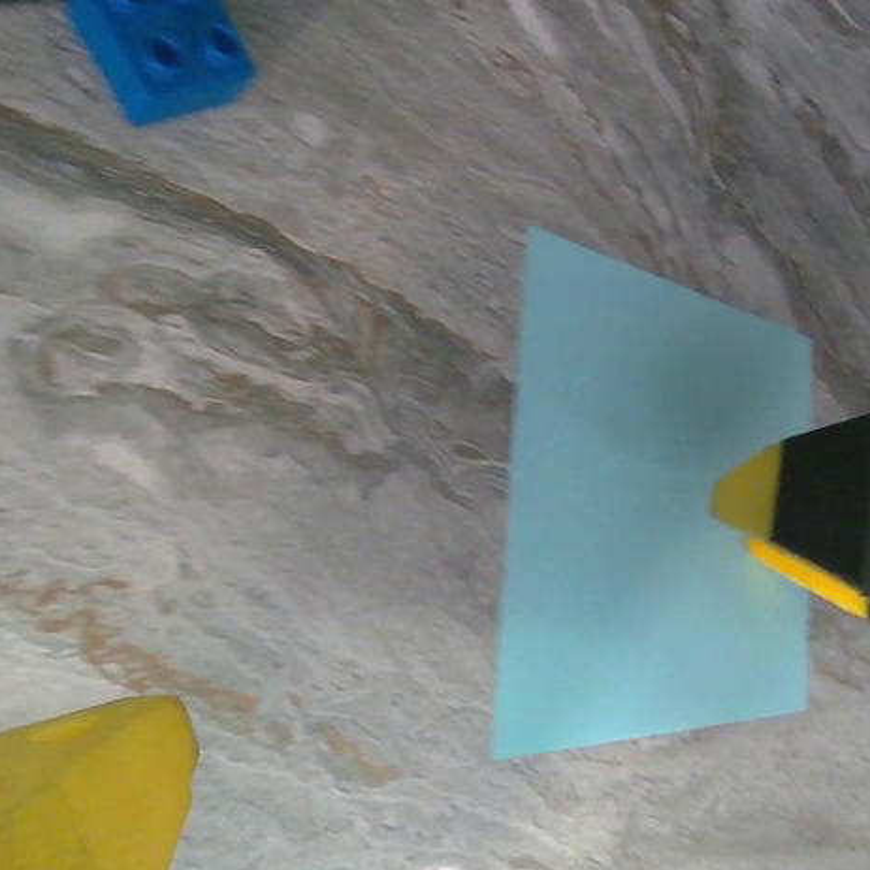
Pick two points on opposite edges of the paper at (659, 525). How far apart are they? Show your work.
Physical size ≈ 19.6 cm
Endpoints: (649, 735), (672, 284)
Size in pixels = √((672 − 649)² + (735 − 284)²) = 452 px
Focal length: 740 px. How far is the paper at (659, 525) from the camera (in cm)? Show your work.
Distance = focal length × physical size ÷ size in pixels = 740 × 19.6 ÷ 452 = 32.1 cm
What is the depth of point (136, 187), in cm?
19.7
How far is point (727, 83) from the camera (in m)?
0.372
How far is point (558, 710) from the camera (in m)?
0.277
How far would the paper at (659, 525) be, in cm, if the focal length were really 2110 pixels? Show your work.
Distance = focal length × physical size ÷ size in pixels = 2110 × 19.6 ÷ 452 = 91.5 cm
